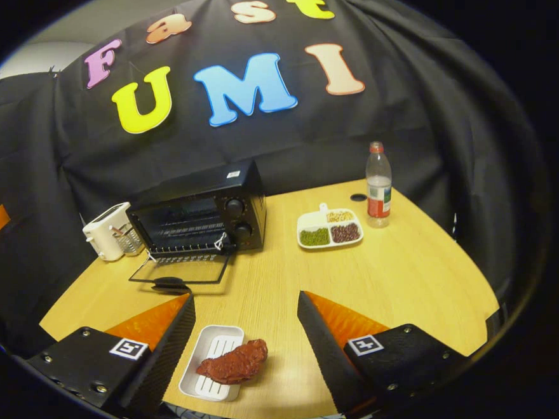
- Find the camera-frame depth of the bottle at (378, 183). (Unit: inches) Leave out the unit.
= 16.2
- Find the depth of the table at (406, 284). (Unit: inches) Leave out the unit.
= 11.4
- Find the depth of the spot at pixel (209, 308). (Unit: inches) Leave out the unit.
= 13.0
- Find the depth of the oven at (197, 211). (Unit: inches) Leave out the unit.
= 24.9
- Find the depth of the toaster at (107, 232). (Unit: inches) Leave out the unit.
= 19.6
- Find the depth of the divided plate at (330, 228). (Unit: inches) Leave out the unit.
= 19.1
